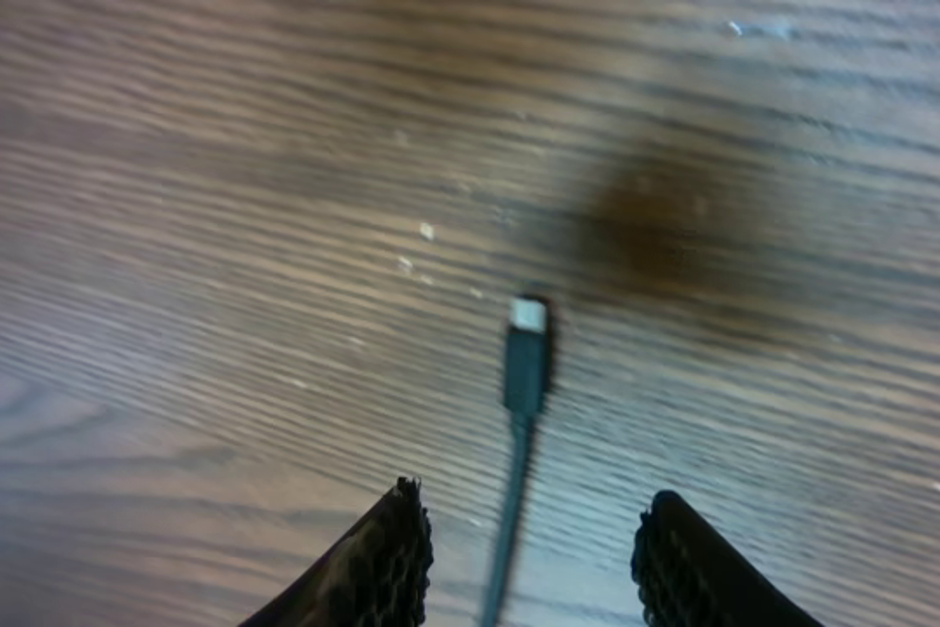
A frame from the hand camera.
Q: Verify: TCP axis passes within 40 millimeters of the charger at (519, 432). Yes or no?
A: Yes.
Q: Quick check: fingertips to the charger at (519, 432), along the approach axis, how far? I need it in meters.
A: 0.046 meters along the approach axis.
